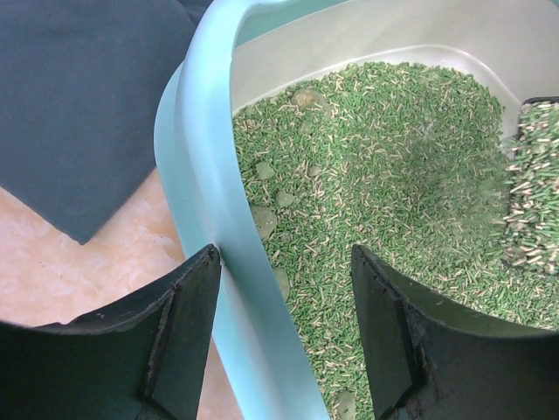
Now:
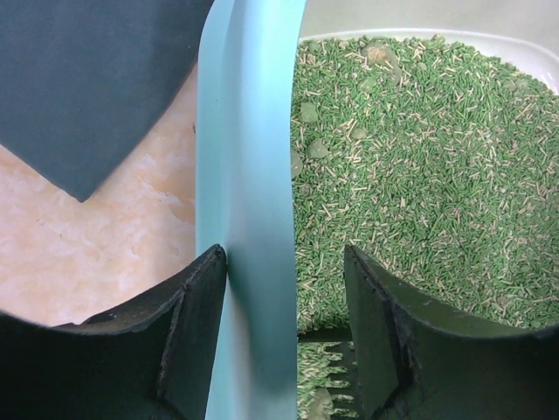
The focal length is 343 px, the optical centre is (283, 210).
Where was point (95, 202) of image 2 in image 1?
[95, 244]
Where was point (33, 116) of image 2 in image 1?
[42, 168]
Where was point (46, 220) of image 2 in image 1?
[48, 262]
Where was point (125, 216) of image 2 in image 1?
[122, 257]
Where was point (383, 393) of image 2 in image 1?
on the gripper
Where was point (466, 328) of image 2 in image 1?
on the gripper
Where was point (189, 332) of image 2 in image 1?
on the gripper
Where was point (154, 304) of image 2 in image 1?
on the gripper
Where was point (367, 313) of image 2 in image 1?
on the gripper
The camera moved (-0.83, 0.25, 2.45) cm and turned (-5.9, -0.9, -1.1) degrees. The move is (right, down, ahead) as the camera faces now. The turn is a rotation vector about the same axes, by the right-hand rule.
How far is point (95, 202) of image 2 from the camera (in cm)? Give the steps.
In image 1: (95, 244)
Lens distortion: small
Without the rotation = (95, 244) rotated by (5.9, 0.9, 1.1) degrees = (102, 205)
Parallax in x = 102 - 95 = 7 px, too small to triangulate
Depth ≈ 25.7 cm
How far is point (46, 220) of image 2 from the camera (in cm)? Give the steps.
In image 1: (48, 262)
Lens distortion: small
Without the rotation = (48, 262) rotated by (5.9, 0.9, 1.1) degrees = (57, 222)
Parallax in x = 57 - 46 = 11 px
Pixels from centre = 57 - 283 = -226 px
Depth = (focal length × move right - pixels from centre × move ahead) / parallax = (343 × (-0.83) - (-226) × 2.45) / 11 = (-284.69 - (-553.7)) / 11 = 269.01 / 11 = 24.5 cm
